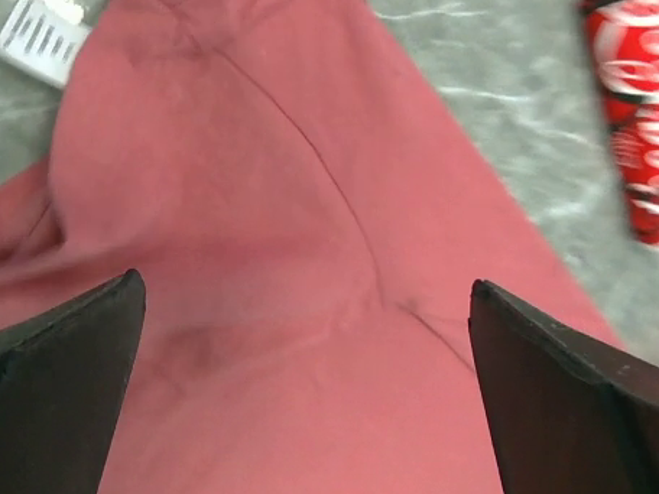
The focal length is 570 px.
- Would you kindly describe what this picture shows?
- A wrinkled reddish cloth lies on a grey mottled surface between two dark gripper fingers, with part of a red-and-white object at the upper right and part of a white object with dark slots or bars at the upper left.
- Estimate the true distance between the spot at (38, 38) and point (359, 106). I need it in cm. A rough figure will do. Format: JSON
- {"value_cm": 16}
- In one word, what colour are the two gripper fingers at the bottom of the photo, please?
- Black
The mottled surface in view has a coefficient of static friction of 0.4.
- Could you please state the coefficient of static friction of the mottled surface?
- 0.4
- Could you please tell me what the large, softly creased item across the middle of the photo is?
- It is a piece of fabric.
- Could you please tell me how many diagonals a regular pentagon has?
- Five diagonals
